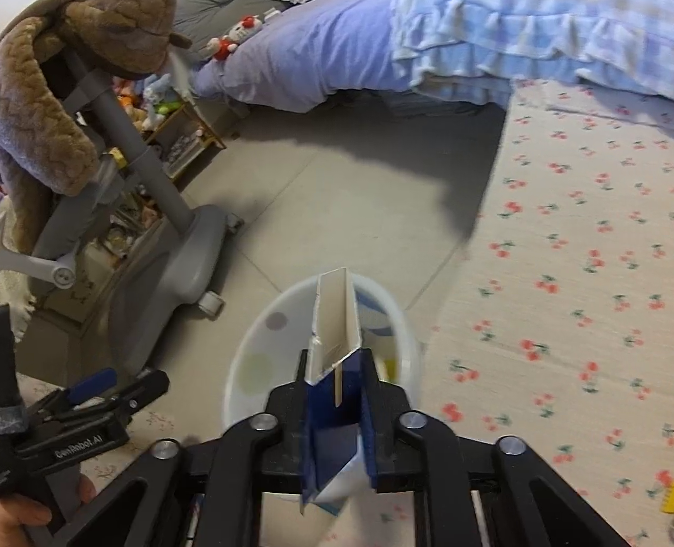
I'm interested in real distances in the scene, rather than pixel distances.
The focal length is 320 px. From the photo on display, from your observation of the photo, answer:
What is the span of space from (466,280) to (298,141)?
1.050 meters

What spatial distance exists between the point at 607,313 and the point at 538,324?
50 millimetres

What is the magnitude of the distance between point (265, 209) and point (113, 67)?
0.623 meters

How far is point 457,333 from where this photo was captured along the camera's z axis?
19.7 centimetres

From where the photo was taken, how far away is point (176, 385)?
2.512ft

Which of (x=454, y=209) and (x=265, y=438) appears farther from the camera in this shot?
(x=454, y=209)

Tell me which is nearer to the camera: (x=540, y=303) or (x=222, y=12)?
(x=540, y=303)

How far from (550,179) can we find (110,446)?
0.358 metres

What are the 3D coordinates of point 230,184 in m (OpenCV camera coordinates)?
(-0.424, -0.354, 1.212)

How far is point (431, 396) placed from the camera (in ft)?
0.602

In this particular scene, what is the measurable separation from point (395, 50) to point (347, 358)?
18.47 inches

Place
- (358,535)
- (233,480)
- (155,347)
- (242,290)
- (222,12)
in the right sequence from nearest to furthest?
(233,480)
(358,535)
(242,290)
(155,347)
(222,12)

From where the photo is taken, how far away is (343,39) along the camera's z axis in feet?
1.831

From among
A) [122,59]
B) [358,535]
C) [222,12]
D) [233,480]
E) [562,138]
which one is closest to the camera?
[233,480]

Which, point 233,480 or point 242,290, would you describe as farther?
point 242,290

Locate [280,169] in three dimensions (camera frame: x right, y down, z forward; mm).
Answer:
(-195, -360, 1069)

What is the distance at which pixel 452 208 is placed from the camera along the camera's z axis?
64.1cm

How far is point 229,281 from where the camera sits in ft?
2.863

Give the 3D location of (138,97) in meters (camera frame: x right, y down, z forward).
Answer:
(-0.944, -0.842, 1.165)

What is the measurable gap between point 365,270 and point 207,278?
428 mm

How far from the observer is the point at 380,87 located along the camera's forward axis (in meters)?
0.599

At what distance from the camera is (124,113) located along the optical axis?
25.26 inches

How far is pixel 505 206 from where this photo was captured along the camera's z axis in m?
0.226
